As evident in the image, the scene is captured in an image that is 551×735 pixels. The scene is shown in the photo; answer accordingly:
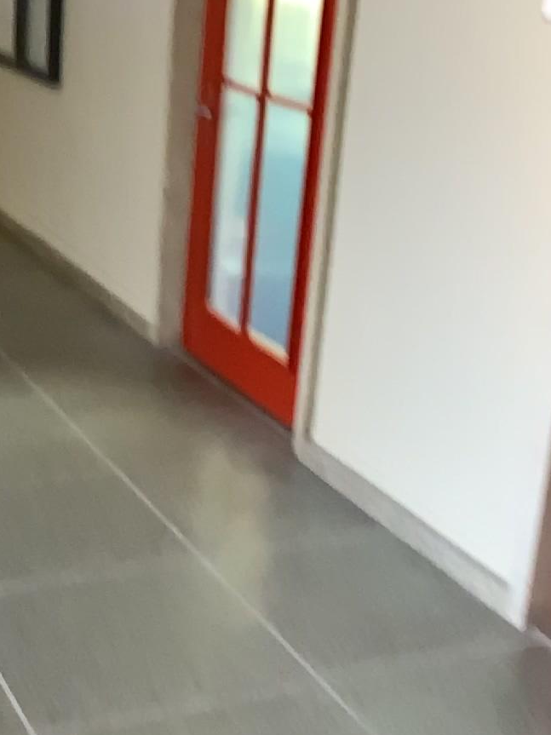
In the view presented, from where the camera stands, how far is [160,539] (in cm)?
391

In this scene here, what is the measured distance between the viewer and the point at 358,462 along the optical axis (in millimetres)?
4262

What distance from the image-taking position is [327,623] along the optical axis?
352 cm

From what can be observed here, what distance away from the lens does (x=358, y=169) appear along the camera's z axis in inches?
164

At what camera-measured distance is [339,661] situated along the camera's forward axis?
10.9 ft

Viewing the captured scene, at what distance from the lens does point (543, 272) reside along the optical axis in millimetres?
3414

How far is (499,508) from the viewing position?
3.64 metres

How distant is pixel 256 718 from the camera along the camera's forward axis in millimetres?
3048
